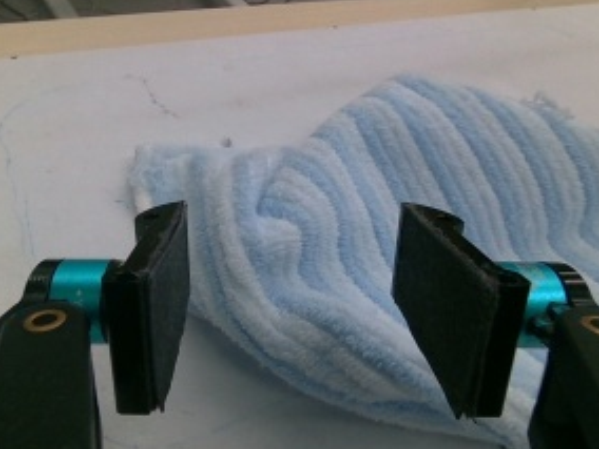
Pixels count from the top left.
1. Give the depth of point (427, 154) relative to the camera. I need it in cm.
About 19.2 cm.
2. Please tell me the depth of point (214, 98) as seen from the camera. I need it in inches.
About 9.1 in.
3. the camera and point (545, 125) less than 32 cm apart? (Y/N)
Y.
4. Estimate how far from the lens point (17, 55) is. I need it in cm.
About 22.1 cm.
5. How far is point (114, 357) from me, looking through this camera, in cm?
About 7.0 cm.
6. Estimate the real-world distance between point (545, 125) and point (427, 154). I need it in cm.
About 5.1 cm.
